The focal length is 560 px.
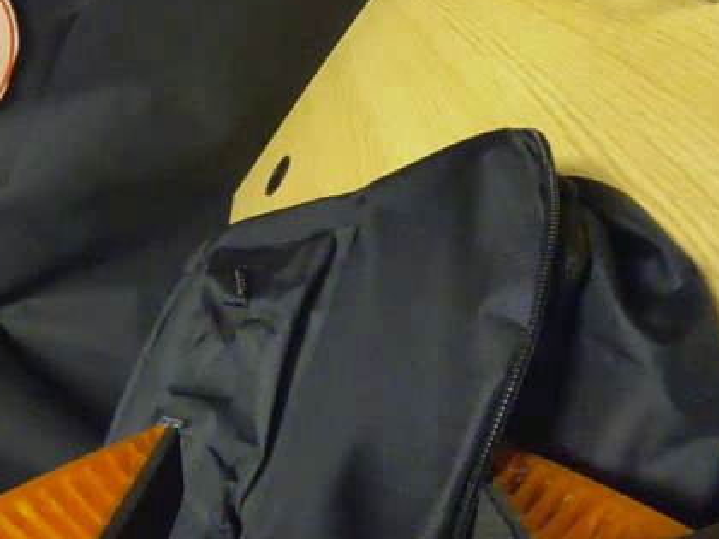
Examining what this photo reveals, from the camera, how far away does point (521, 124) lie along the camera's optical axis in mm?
277

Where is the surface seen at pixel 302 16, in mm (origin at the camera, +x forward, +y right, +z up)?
(630, -67, 367)

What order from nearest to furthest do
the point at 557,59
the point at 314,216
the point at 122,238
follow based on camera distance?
the point at 557,59
the point at 314,216
the point at 122,238

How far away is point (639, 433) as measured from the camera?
0.421ft

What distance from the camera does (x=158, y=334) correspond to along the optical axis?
448 mm

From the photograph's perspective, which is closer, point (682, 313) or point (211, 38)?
point (682, 313)

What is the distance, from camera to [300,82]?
0.71 meters

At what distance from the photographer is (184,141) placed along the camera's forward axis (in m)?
0.75

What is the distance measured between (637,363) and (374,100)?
1.303 feet

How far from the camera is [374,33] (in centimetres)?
54.9

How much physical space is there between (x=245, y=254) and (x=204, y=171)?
44.9cm

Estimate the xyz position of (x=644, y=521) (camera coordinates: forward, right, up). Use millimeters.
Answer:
(92, 60, -60)

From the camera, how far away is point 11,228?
0.80 metres

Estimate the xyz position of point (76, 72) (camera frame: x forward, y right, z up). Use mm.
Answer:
(623, -379, 298)

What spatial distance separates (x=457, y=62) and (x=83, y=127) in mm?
576

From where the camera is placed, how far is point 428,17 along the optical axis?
43.7 cm

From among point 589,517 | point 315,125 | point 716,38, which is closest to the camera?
point 589,517

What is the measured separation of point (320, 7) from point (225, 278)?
455 millimetres

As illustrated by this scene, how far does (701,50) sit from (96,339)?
107.3 centimetres

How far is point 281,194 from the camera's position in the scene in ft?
1.97

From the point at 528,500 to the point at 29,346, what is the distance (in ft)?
3.49

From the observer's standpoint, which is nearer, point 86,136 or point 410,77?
point 410,77

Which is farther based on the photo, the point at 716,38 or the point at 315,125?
the point at 315,125
